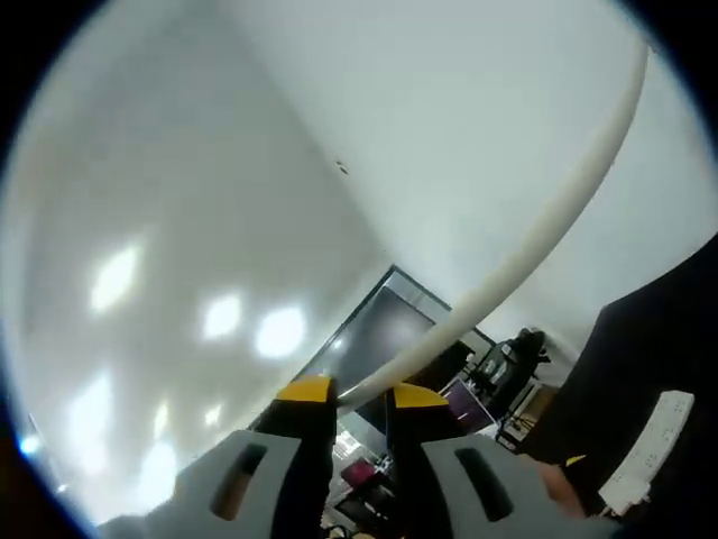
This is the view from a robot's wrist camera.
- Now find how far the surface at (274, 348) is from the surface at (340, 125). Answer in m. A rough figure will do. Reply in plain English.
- The distance is about 2.2 meters.
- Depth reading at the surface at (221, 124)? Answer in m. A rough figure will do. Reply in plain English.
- It's roughly 0.9 meters from the lens.
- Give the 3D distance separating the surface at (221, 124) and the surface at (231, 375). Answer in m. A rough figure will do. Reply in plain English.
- ~2.3 meters
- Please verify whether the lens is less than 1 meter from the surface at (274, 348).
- No
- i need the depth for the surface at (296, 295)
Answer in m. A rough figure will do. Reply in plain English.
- Its depth is about 2.1 meters.
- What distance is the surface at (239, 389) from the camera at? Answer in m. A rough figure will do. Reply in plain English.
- Close to 2.3 meters.
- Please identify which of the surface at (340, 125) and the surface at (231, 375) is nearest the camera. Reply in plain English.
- That would be the surface at (340, 125).
